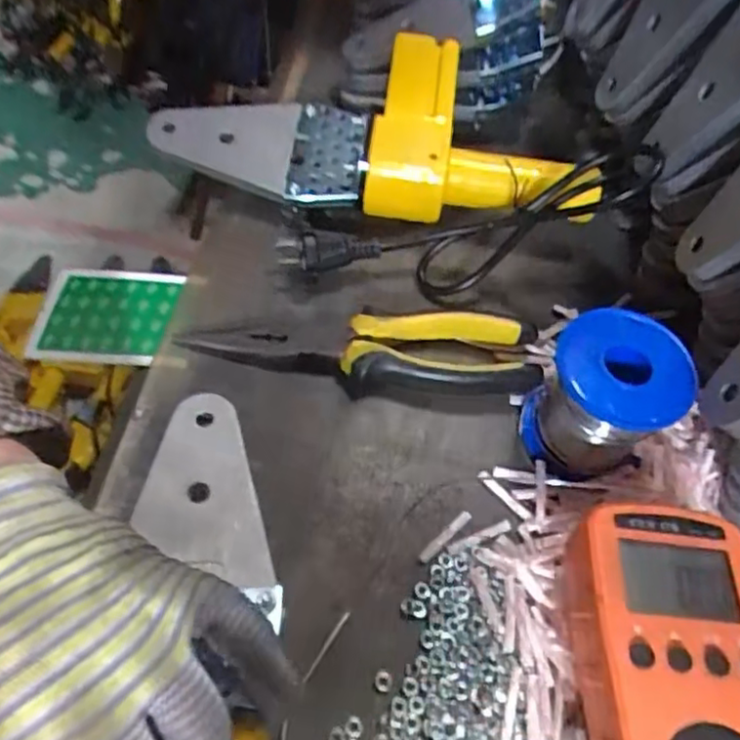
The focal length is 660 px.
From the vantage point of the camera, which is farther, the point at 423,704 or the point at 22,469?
the point at 423,704

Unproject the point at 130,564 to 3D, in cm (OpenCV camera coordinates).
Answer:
(-8.0, 6.5, 22.1)

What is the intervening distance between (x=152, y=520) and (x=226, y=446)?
0.044 metres

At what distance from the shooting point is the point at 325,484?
12.35 inches

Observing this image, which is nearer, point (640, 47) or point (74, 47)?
point (640, 47)

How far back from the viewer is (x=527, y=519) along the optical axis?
12.45 inches

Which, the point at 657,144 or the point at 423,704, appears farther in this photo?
the point at 657,144

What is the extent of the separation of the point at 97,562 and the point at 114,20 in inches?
88.13

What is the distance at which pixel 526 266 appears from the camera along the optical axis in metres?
0.408

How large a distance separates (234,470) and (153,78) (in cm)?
207.7

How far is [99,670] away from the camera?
18.9 cm

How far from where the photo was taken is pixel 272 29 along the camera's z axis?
72.9cm

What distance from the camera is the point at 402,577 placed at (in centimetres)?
29.8

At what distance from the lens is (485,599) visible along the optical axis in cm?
28.8

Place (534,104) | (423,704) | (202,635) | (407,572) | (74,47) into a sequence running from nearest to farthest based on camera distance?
(202,635) < (423,704) < (407,572) < (534,104) < (74,47)

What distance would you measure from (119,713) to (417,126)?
33.3 centimetres

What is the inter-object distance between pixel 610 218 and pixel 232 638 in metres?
0.352

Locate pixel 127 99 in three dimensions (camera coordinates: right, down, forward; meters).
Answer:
(-0.709, -0.792, 1.925)

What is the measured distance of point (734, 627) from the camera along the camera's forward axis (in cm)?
23.6

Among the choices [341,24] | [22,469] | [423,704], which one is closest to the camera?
[22,469]

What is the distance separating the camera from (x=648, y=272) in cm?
41.0

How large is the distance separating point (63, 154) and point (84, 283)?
160.2 cm

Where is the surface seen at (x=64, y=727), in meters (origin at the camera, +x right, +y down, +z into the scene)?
(-0.083, 0.098, 0.180)
